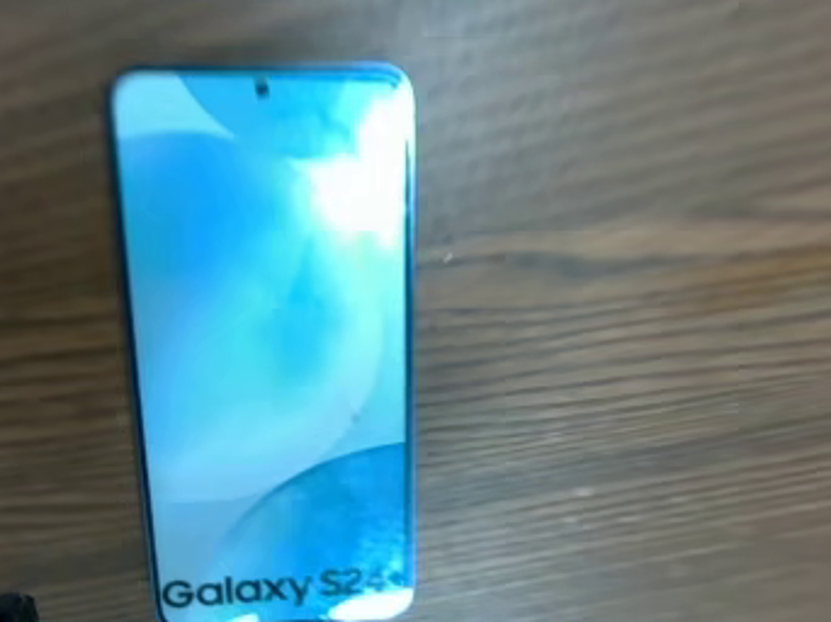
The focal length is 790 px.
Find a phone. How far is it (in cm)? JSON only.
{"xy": [263, 151], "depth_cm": 19.7}
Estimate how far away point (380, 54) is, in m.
0.204
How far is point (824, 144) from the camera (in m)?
0.232
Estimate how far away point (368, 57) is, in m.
0.204
